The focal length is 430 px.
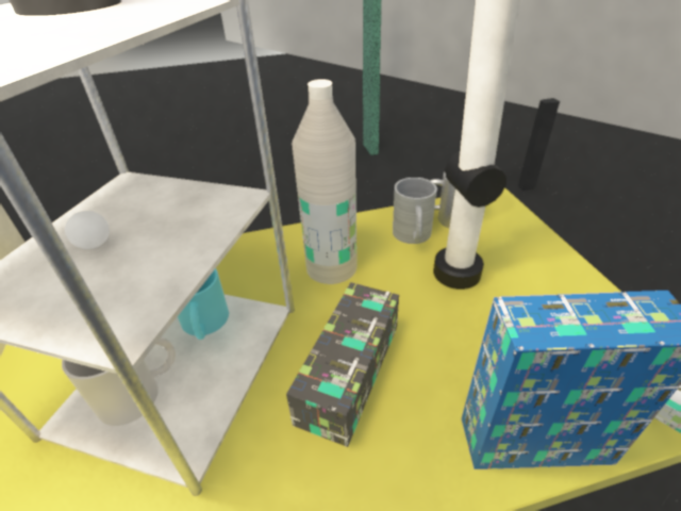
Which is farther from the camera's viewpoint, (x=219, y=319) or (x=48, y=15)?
(x=219, y=319)

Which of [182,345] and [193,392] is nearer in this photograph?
[193,392]

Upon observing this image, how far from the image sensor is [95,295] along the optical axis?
0.40 m

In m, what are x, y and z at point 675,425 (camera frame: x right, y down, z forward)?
(0.388, 0.197, 0.494)

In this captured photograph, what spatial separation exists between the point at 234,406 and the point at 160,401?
3.84 inches

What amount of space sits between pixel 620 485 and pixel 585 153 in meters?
2.01

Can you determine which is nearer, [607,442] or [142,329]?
[142,329]

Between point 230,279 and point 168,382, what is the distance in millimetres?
211

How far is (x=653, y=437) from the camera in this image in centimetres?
49.2

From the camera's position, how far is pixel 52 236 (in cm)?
24.2

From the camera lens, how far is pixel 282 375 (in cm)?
57.5

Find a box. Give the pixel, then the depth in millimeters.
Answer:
[570, 378], 364 millimeters

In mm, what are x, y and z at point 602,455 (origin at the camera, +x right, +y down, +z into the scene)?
(279, 212, 454)

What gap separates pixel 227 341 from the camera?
0.62 m

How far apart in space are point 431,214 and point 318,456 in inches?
17.60

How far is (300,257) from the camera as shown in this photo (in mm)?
768

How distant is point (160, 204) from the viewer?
0.51 meters

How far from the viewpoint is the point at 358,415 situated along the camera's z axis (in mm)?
508

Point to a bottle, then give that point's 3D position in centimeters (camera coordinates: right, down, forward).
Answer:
(326, 187), at (-2.0, -9.4, 59.4)

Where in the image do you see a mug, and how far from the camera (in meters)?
[413,210], 0.739 meters
